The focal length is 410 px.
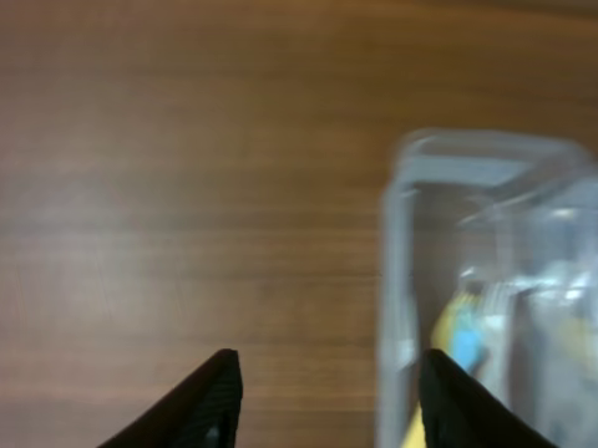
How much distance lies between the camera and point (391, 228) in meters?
0.359

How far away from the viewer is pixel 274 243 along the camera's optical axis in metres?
0.357

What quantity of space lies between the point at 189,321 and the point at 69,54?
270 millimetres

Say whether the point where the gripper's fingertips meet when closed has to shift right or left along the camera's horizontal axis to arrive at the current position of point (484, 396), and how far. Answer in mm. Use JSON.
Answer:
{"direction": "right", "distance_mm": 24}

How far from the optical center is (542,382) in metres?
0.334

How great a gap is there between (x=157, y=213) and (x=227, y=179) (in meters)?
0.066

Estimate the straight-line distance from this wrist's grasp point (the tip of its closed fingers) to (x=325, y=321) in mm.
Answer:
256

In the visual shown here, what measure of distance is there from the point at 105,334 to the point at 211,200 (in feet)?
0.455

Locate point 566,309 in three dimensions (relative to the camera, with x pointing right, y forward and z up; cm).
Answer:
(24.2, 34.4, -7.7)

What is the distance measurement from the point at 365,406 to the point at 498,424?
302 millimetres

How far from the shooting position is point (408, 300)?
34.7cm

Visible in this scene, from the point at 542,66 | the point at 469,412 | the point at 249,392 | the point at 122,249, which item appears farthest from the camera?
the point at 542,66

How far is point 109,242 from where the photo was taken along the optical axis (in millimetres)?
358

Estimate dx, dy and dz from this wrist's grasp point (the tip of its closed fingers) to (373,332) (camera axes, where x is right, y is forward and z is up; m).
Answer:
(0.056, 0.248, -0.060)

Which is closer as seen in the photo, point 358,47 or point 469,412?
point 469,412

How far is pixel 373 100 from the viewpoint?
38.2 cm

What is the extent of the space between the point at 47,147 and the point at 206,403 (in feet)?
1.235

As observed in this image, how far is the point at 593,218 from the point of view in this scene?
36.0 cm

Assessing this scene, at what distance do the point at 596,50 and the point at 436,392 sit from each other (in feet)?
1.552

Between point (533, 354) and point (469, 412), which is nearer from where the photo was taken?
point (469, 412)

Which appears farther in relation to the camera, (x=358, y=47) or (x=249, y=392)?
(x=358, y=47)

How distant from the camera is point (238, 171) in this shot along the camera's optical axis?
36.9 cm

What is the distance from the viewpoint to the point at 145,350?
1.121 ft

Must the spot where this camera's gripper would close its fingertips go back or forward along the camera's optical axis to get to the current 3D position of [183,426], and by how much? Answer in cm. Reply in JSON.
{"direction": "back", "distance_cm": 3.2}

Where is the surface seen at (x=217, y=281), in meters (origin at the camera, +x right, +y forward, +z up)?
(-0.069, 0.352, -0.049)

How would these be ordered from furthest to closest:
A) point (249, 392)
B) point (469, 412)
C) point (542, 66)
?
point (542, 66) > point (249, 392) > point (469, 412)

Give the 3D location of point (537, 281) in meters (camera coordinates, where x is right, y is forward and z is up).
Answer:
(0.217, 0.349, -0.053)
